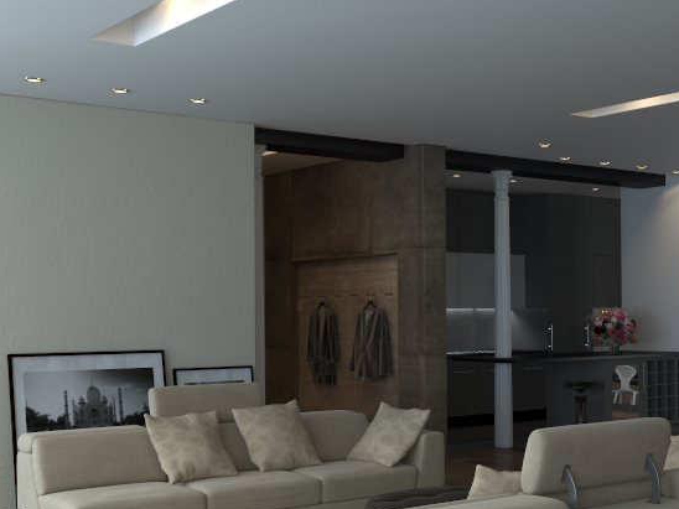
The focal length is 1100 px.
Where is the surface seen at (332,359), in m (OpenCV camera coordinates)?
(-0.07, 1.10, 11.50)

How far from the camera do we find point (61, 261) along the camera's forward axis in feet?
27.4

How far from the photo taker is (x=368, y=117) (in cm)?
895

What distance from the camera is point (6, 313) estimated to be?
8115 mm

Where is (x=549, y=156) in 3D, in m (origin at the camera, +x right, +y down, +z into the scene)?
(2.14, -1.00, 11.09)

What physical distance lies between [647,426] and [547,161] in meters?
7.34

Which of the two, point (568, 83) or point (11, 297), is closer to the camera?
point (568, 83)

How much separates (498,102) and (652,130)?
76.9 inches

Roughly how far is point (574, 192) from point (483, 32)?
8447 millimetres

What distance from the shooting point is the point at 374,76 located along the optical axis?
7.42 metres

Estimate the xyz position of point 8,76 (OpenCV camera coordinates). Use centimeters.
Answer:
(-218, -117, 759)

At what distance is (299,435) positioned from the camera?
7327 mm

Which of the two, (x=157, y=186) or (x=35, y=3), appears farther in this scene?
(x=157, y=186)

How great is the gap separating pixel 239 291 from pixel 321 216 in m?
2.73

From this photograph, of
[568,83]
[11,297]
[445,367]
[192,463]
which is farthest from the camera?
[445,367]

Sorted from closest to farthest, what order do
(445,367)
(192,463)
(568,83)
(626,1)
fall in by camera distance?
1. (626,1)
2. (192,463)
3. (568,83)
4. (445,367)

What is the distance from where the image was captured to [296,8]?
5.81 meters

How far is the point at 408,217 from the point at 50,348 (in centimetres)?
367

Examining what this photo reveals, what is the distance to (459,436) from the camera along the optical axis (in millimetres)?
12387

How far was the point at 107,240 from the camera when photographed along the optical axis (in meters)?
8.56

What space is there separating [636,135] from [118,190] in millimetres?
4518

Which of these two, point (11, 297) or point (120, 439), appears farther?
point (11, 297)

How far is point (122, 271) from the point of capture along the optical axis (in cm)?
861
